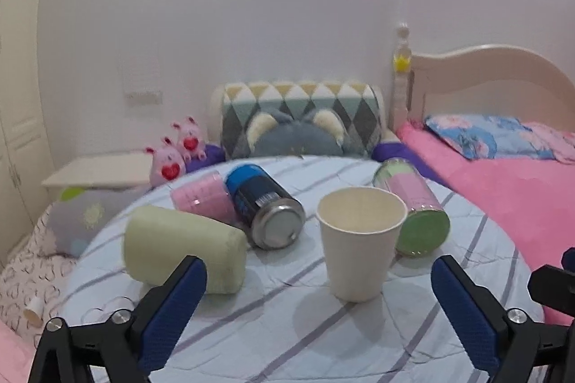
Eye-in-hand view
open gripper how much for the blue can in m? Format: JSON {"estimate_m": 0.059}
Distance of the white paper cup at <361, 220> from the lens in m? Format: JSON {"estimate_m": 0.256}
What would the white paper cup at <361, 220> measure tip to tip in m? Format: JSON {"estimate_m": 0.102}
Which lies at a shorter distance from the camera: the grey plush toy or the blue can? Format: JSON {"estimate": "blue can"}
